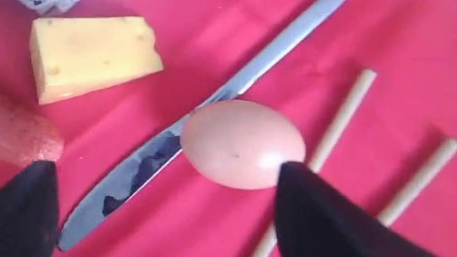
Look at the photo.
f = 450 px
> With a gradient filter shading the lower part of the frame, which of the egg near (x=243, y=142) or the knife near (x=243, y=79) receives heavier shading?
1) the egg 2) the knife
1
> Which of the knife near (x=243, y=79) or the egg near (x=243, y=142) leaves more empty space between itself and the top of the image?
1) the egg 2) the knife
1
